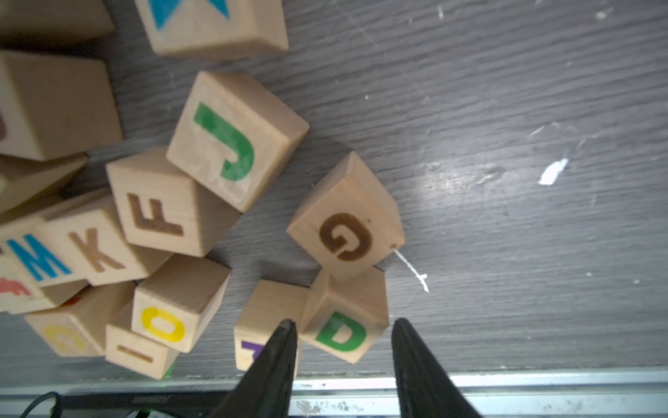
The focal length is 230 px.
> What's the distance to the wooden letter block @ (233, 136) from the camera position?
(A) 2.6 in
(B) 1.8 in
(A) 2.6 in
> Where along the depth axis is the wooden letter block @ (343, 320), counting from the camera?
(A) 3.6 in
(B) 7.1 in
(A) 3.6 in
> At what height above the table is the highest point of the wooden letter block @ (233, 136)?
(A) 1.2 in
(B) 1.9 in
(A) 1.2 in
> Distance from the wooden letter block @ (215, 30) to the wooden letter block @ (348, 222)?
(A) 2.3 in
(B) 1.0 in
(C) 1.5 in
(A) 2.3 in
